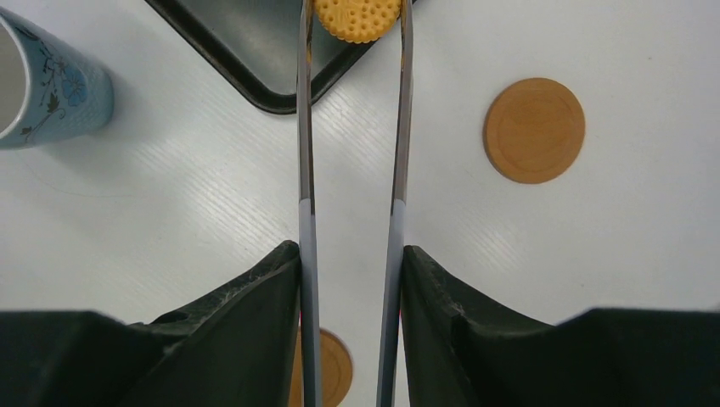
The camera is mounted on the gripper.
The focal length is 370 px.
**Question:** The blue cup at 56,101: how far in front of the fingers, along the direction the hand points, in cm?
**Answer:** 9.5 cm

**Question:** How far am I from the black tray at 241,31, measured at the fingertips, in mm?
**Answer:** 223 mm

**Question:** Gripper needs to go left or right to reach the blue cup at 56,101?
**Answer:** Left

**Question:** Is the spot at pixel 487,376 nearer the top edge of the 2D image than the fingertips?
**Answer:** No

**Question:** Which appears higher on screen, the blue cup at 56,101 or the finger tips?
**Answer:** The blue cup at 56,101

